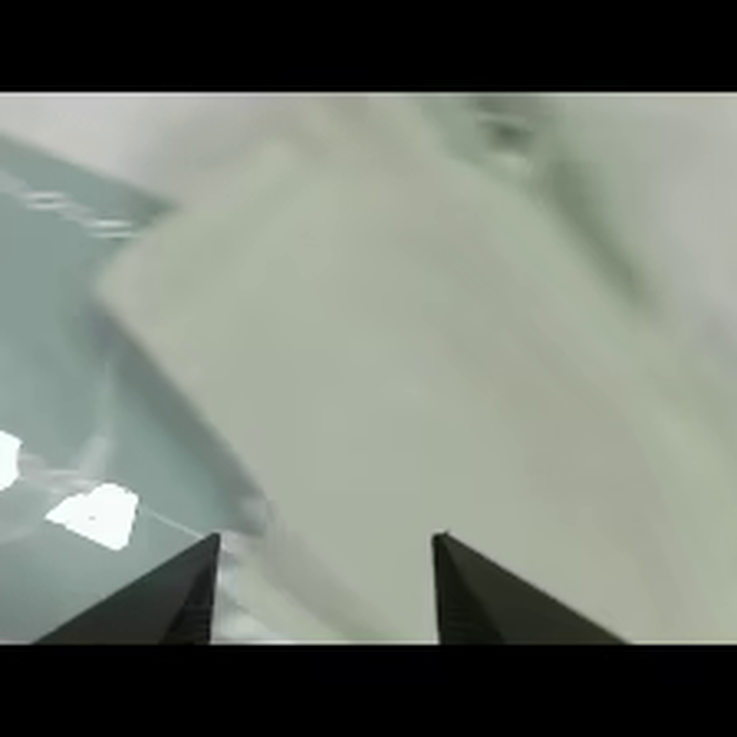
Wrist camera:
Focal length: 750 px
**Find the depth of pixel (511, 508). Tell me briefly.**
30.1cm, roughly.

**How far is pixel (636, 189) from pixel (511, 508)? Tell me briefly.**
My estimate is 12.7cm.

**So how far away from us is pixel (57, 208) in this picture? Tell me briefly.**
Depth: 31.5cm.

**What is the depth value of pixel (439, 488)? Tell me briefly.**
It's about 30.6cm away.

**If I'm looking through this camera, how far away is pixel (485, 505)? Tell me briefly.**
Somewhere near 30.3cm.

